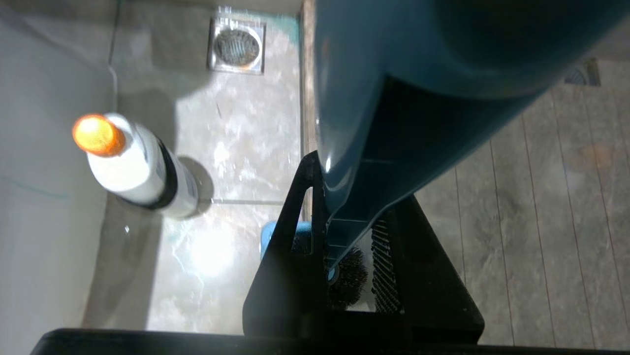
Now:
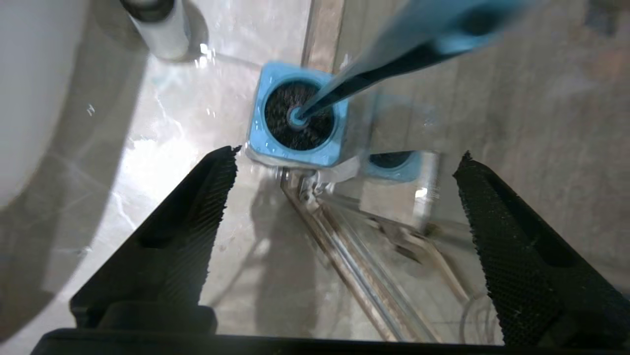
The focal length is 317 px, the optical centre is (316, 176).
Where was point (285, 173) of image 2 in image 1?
hidden
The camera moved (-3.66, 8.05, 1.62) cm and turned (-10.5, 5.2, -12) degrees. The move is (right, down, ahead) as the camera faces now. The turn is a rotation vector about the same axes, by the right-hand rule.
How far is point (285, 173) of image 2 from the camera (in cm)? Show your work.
Match in image 1: hidden, so can't triangulate
Depth by eye ~ 45.7 cm
